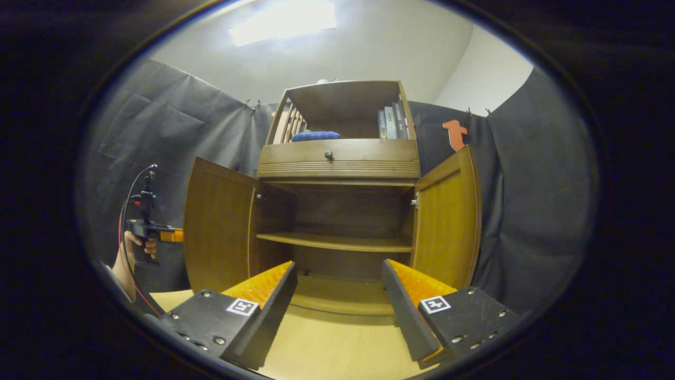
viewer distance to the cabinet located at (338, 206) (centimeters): 83.4
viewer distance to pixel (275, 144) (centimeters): 56.0
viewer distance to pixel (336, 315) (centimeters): 41.5
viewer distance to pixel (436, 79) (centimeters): 166.0
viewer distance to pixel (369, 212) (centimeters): 81.0
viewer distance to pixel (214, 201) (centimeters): 35.1
